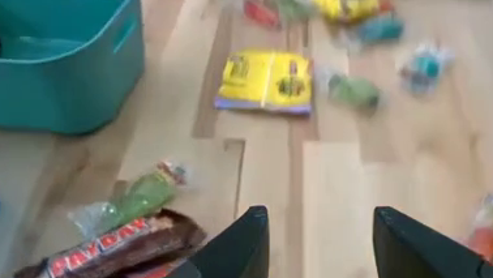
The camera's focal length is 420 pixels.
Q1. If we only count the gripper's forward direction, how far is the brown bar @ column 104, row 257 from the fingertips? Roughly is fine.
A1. 4 inches

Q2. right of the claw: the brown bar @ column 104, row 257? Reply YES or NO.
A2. NO

